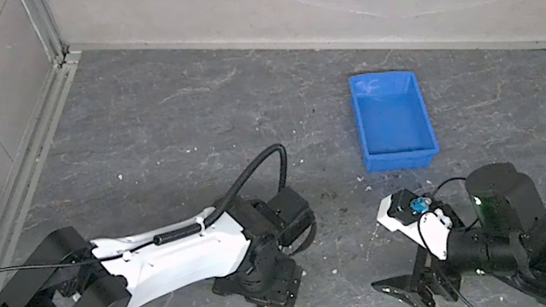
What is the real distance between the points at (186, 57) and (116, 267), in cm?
77.8
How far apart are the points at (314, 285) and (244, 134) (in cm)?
32.6
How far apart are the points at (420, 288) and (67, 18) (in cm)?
94.2
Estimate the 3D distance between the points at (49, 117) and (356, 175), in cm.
63.6
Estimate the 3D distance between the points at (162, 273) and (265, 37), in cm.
80.0
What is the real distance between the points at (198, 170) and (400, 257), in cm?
39.6
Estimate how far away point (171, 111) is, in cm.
112.4
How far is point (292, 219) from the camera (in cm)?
72.7
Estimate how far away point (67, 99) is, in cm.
115.3
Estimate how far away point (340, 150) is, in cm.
106.6
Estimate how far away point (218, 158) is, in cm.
105.4
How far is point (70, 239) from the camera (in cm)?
48.5
